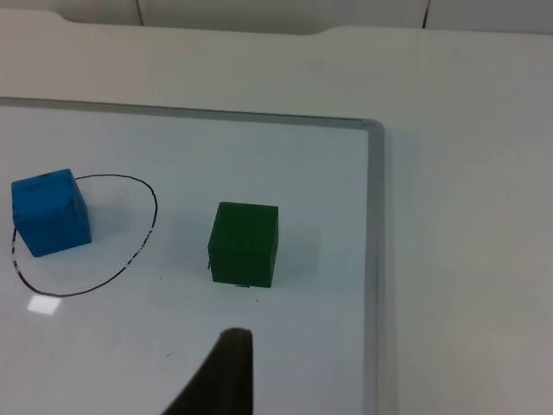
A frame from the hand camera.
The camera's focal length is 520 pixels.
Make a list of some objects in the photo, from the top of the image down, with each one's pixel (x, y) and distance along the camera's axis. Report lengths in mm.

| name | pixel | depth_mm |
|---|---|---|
| blue cube | [50, 215] | 426 |
| green cube | [243, 244] | 395 |
| whiteboard | [129, 345] | 398 |

